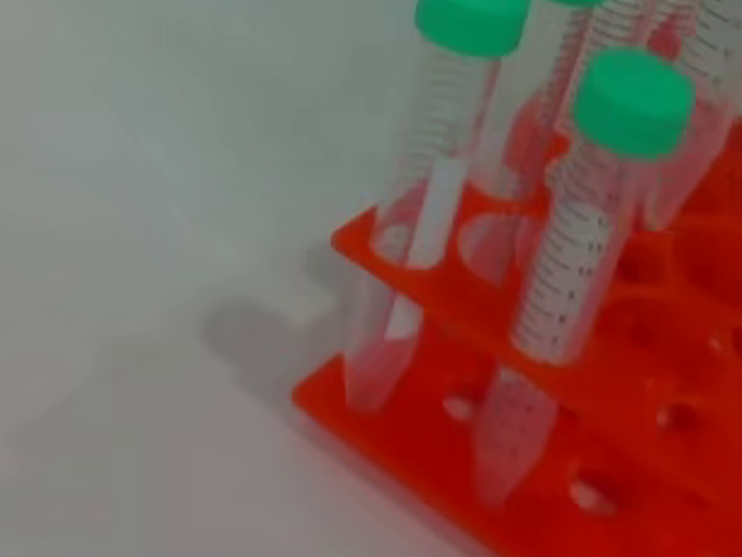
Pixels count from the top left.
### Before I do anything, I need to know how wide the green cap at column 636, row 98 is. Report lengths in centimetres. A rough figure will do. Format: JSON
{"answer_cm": 2}

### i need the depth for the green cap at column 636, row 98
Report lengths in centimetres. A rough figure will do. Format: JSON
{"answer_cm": 26}

